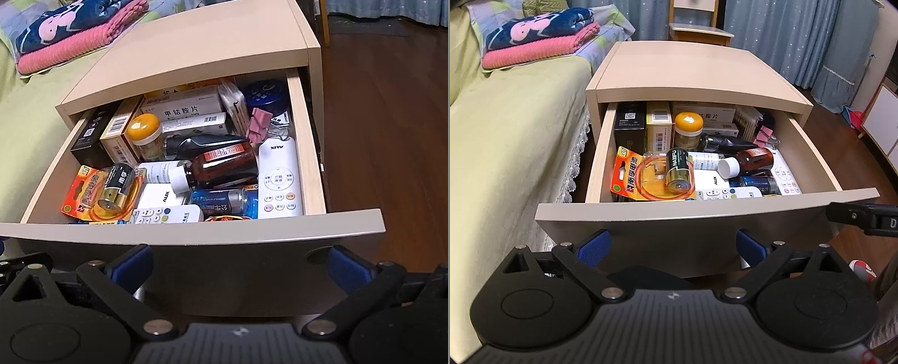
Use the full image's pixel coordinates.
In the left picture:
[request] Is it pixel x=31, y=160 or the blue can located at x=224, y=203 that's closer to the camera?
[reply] blue can located at x=224, y=203
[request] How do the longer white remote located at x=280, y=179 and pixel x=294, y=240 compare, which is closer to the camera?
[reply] pixel x=294, y=240
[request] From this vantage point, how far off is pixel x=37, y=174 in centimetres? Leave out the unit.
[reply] 49.2
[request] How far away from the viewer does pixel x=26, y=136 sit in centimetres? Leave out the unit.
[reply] 50.9
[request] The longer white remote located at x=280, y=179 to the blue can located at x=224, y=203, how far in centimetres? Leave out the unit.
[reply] 7.0
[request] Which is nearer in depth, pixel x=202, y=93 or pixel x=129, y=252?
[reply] pixel x=129, y=252
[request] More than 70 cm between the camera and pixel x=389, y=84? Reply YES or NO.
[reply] YES
